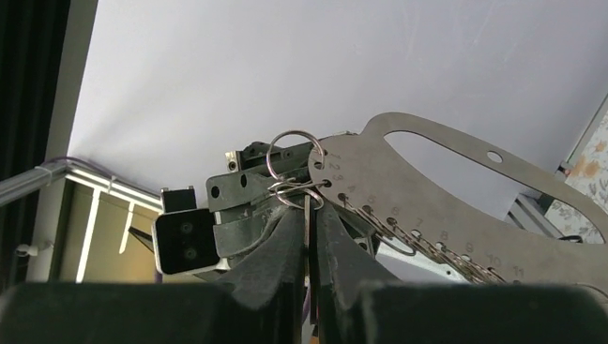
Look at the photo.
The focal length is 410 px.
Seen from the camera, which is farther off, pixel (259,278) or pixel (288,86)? pixel (288,86)
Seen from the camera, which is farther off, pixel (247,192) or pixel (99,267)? pixel (99,267)
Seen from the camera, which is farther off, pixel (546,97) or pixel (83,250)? pixel (83,250)
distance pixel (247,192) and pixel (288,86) 0.578 m
